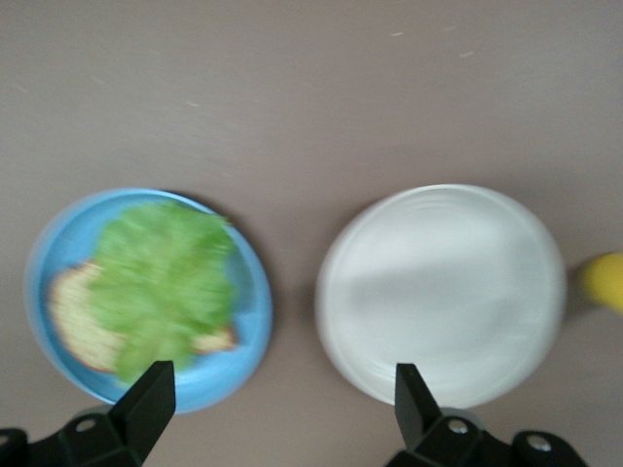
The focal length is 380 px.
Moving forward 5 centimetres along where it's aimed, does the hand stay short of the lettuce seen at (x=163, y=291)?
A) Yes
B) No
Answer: A
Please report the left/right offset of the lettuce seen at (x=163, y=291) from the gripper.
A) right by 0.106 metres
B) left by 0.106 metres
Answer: B
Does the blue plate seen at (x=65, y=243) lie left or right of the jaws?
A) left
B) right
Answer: A
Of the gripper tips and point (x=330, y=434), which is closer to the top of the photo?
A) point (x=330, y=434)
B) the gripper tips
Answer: B
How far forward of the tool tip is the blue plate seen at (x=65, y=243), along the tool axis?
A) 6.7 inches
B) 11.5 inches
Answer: A
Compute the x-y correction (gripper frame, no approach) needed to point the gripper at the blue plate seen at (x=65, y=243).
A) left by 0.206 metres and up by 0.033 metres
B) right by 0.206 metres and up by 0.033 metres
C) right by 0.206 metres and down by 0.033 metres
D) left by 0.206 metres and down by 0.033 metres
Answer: A
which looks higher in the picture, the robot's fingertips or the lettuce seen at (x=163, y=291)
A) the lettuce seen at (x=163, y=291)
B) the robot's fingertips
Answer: A
